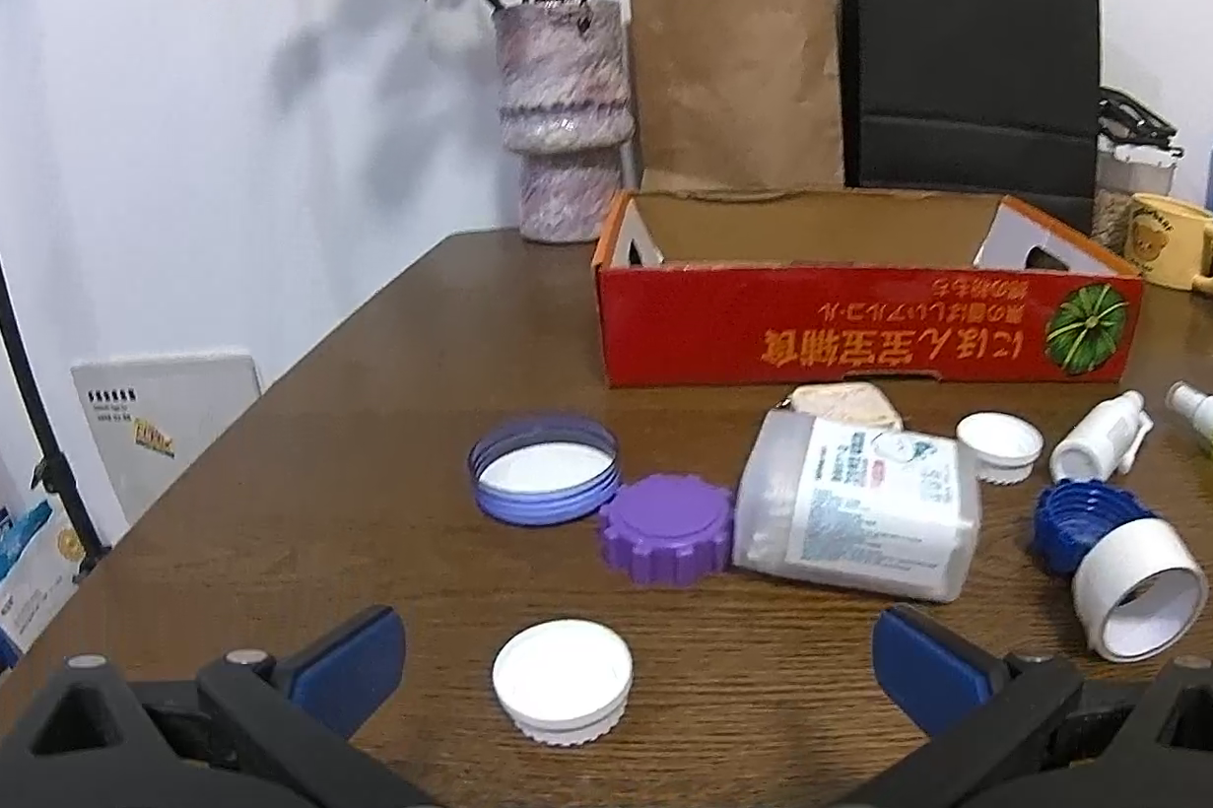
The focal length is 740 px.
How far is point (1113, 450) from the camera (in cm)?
28.5
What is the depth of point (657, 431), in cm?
36.8
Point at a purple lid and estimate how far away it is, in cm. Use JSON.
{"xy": [665, 527], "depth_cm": 26.6}
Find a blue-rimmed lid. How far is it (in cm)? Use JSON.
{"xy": [517, 491], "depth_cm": 29.6}
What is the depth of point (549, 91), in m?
0.618
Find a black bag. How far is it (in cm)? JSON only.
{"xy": [967, 37], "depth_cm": 56.6}
